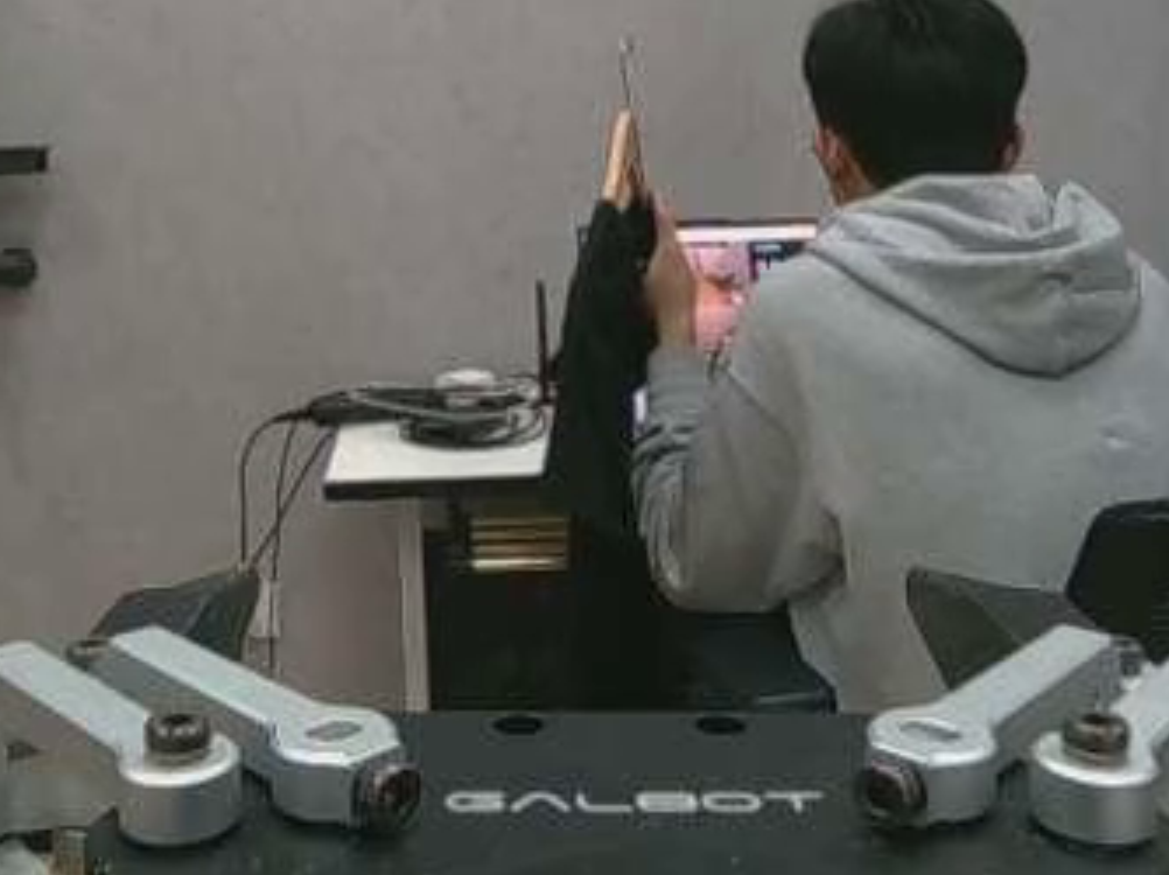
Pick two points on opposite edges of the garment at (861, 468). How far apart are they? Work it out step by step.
True size ≈ 49.8 cm
Edges: (669, 593), (1160, 276)
Size in pixels = √((1160 - 669)² + (593 - 276)²) = 584 px
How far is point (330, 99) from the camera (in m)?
2.06
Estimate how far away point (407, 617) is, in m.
1.91
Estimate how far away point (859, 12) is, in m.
1.21
